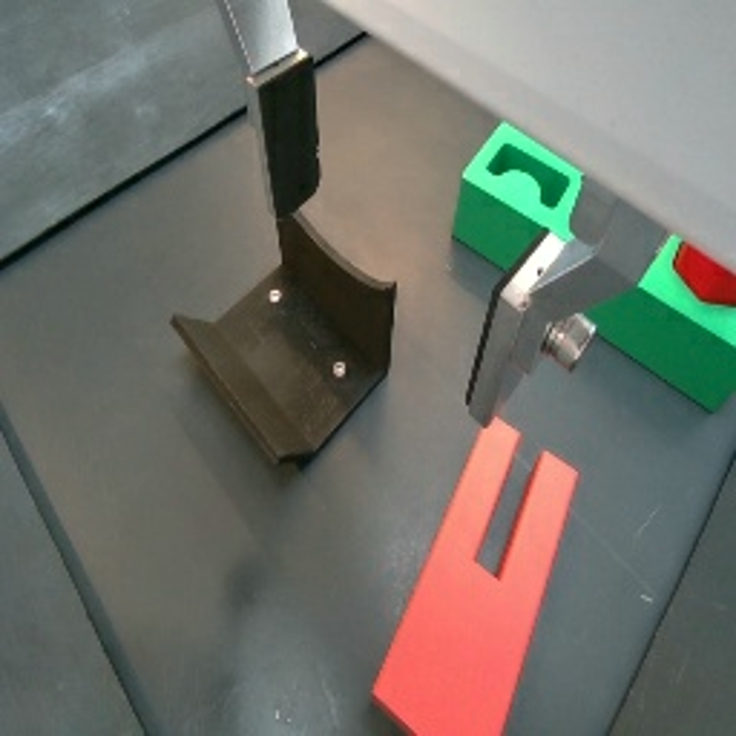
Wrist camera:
Estimate the distance that separates the fixture seen at (x=288, y=360) and the surface at (x=24, y=139). No need to be exact.
286 millimetres.
Camera-wise, the fixture seen at (x=288, y=360) or the surface at (x=539, y=610), which is closer?
The surface at (x=539, y=610).
Check which of the surface at (x=277, y=582) and the surface at (x=24, y=139) is farther from the camera.
The surface at (x=24, y=139).
Depth-wise, which is further back, the surface at (x=334, y=228) or the surface at (x=705, y=576)?
The surface at (x=334, y=228).
I'd like to know the distance between the surface at (x=705, y=576) and the surface at (x=277, y=582). No need to be exact.
257 millimetres.
Judging from the image, how far is the surface at (x=334, y=228) from the surface at (x=539, y=610)? No need to be exact.
285 millimetres.
